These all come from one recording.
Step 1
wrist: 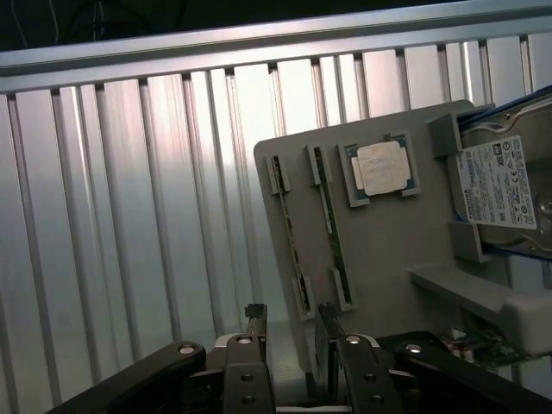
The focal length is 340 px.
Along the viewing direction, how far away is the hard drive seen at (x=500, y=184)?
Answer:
That's 0.238 m.
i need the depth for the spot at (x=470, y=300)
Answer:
The spot at (x=470, y=300) sits about 0.218 m away.
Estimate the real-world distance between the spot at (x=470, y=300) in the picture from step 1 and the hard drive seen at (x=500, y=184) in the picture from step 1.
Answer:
Approximately 0.085 m.
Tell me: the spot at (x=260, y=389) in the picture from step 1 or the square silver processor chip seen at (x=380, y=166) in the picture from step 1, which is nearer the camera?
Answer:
The spot at (x=260, y=389) in the picture from step 1 is nearer the lens.
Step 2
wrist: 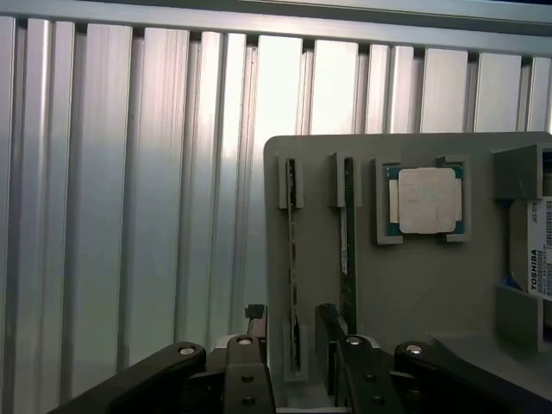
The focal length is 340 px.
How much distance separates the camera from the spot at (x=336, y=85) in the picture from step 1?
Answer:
I'd say 0.314 m.
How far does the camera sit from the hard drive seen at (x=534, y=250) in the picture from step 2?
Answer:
Depth: 0.208 m.
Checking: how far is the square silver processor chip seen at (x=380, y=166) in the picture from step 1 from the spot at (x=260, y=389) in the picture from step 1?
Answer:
0.247 m
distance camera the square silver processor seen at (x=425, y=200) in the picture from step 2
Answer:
It's 0.222 m away.
